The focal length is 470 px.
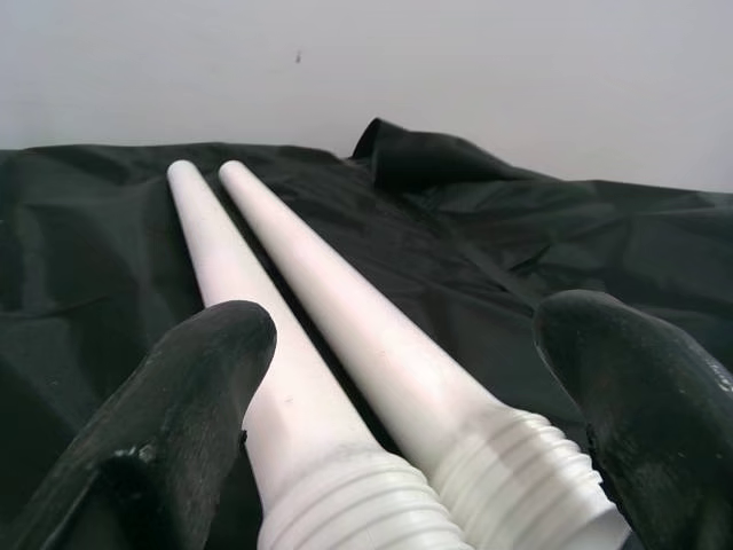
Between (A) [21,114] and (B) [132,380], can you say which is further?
(A) [21,114]

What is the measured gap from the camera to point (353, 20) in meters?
0.503

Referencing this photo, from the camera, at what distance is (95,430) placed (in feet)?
0.191

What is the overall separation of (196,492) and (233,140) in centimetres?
47.6

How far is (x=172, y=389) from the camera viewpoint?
63 millimetres

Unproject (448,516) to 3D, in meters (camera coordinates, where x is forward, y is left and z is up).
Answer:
(0.097, -0.017, -0.052)

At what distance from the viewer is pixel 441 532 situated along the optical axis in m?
0.092

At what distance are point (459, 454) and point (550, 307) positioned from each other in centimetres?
4.6

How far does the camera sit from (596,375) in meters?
0.078

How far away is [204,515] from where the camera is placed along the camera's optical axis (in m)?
0.067

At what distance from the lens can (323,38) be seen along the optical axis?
0.499 metres

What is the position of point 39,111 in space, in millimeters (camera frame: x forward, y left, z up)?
(415, 294, 142)

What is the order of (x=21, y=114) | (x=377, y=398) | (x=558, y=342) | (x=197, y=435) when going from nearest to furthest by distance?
1. (x=197, y=435)
2. (x=558, y=342)
3. (x=377, y=398)
4. (x=21, y=114)

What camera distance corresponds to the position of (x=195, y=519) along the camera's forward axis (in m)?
0.064

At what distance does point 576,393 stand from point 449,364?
0.225 feet

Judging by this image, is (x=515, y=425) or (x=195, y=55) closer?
(x=515, y=425)

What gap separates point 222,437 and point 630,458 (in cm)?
6.1

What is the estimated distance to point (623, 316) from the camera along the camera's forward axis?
0.079m

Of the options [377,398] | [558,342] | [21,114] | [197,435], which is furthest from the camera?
[21,114]

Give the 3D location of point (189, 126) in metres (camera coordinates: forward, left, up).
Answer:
(0.473, 0.181, 0.147)

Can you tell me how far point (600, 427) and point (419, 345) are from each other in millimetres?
89
